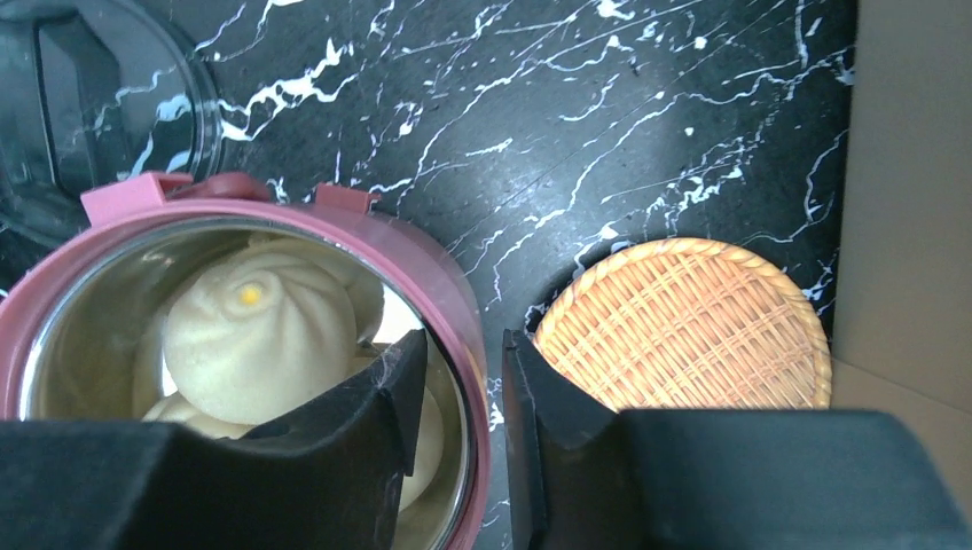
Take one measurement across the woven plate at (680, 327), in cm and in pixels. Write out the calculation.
Physical span: about 15.7 cm
Edge pixels: (540, 325), (819, 322)
Span in pixels = sqrt((819 - 540)^2 + (325 - 322)^2) = 279 px
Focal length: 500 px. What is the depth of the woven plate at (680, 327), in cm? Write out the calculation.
Depth = focal length * physical span / span in pixels = 500 * 15.7 / 279 = 28.1 cm
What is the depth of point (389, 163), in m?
0.285
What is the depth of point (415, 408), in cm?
12.4
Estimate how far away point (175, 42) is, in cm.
26.9
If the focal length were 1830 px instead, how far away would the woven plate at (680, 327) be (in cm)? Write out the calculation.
Depth = focal length * physical span / span in pixels = 1830 * 15.7 / 279 = 103.0 cm
